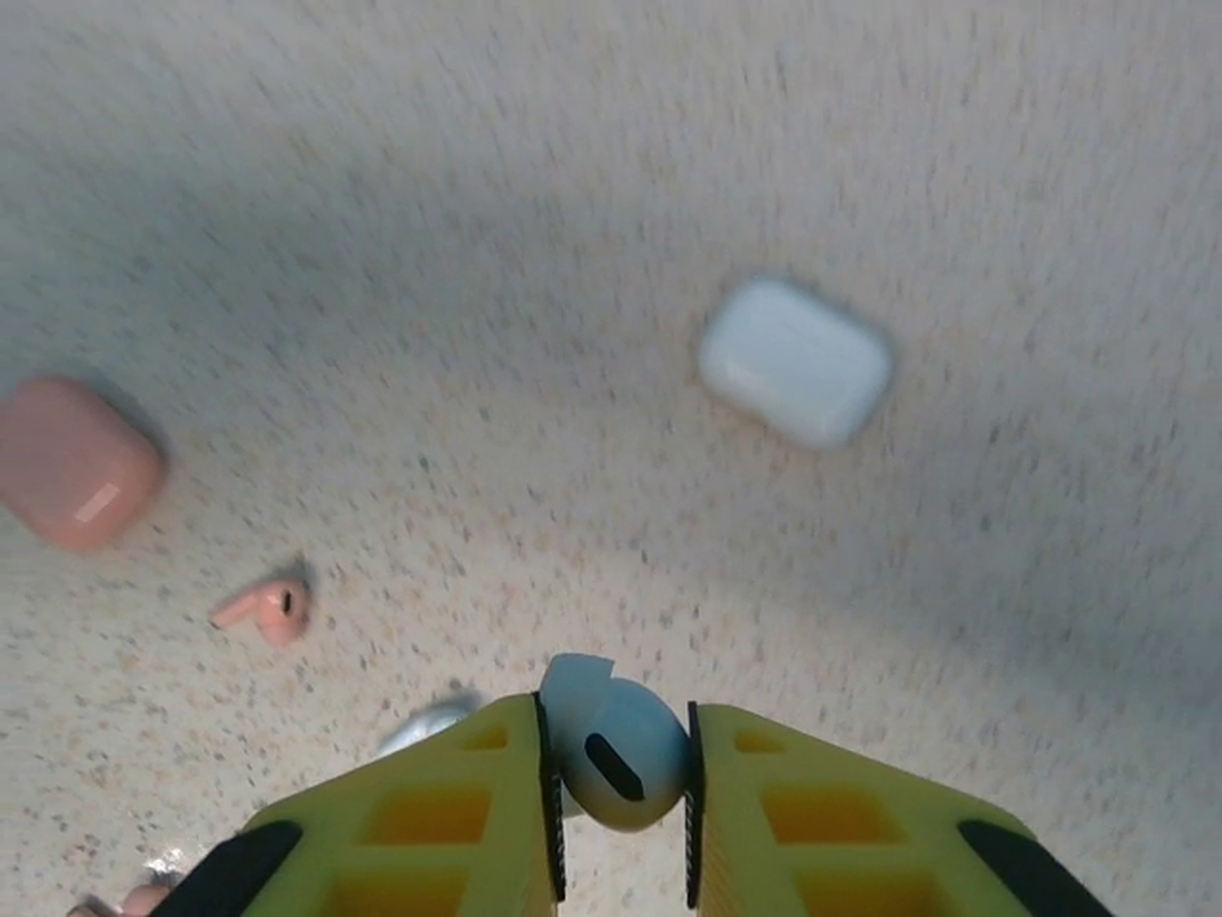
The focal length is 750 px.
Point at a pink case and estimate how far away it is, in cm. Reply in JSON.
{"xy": [79, 469], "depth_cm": 23.9}
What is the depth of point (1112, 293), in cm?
26.4
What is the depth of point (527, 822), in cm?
6.3
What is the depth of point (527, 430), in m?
0.259
